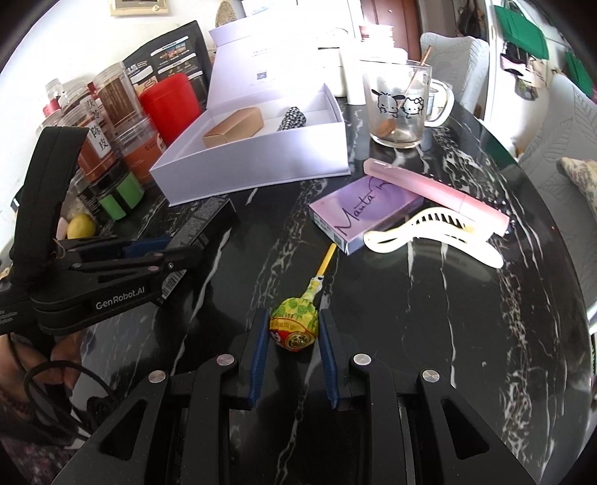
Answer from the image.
Q1. So how far away from us is the spot at (262,221) in this picture? Measure in centimeters. Digits only.
A1. 20.4

Q2. So how far away from us is the spot at (466,168) in this picture? Measure in centimeters. Digits only.
A2. 19.9

Q3. So how far away from us is the yellow-wrapped lollipop at pixel (294,328) in this picture? Measure in centimeters. Digits only.
A3. 10.5

Q4. So how far away from us is the spot at (124,156) in this picture? Measure in centimeters. Digits only.
A4. 26.2

Q5. So how far away from us is the spot at (478,319) in this picture? Measure in centimeters. Digits only.
A5. 11.1

Q6. So how far away from us is the spot at (410,293) in this picture? Measure in centimeters. Digits only.
A6. 13.6

